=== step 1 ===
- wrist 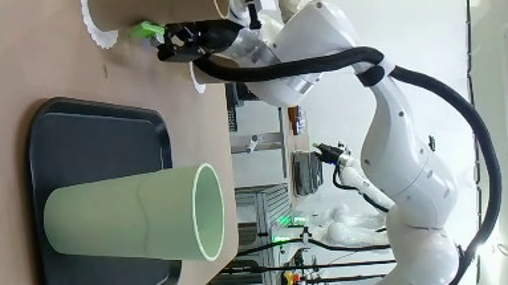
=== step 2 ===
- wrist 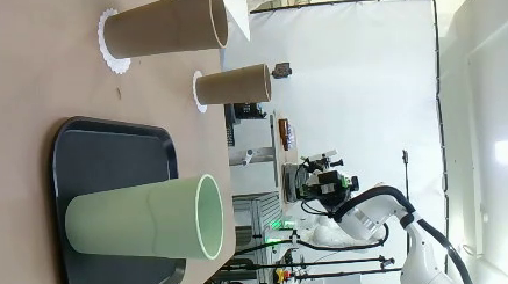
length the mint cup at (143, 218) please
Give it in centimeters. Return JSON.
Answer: {"estimate_cm": 17.6}
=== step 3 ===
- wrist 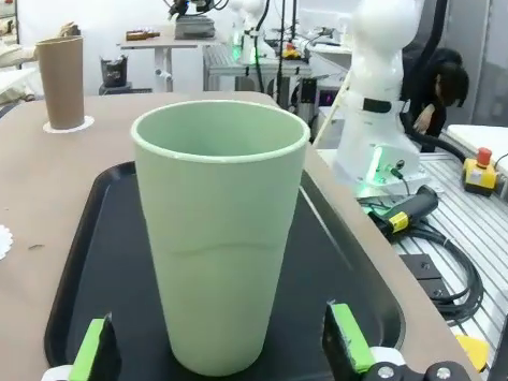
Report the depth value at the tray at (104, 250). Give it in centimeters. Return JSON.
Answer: {"estimate_cm": 35.1}
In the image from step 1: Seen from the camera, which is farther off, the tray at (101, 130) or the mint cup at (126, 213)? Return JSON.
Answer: {"estimate": "tray"}
